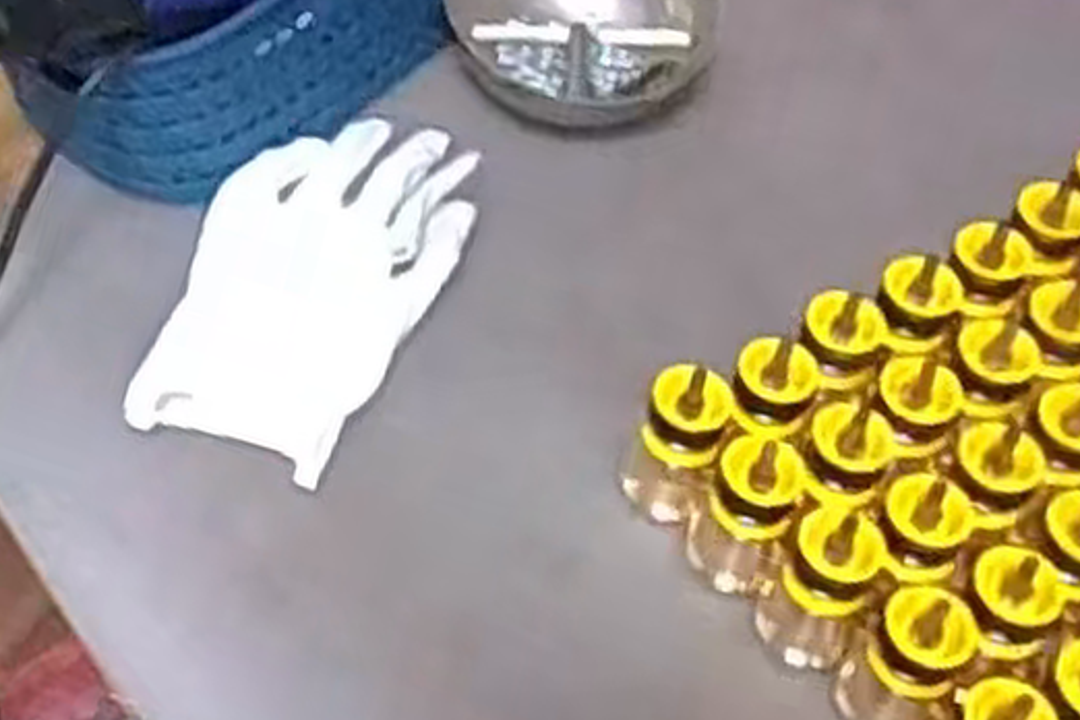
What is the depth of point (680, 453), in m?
0.529
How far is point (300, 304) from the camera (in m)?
0.601
